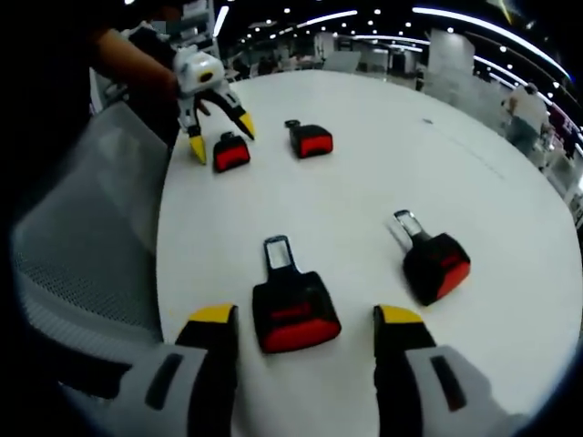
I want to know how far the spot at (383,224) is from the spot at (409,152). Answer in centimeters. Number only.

17.6

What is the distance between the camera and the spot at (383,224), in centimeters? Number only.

17.1

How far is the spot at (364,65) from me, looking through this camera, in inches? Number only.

149.4

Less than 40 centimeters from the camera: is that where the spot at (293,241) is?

yes

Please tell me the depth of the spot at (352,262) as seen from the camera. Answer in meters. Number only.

0.148

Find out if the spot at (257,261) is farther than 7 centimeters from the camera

yes

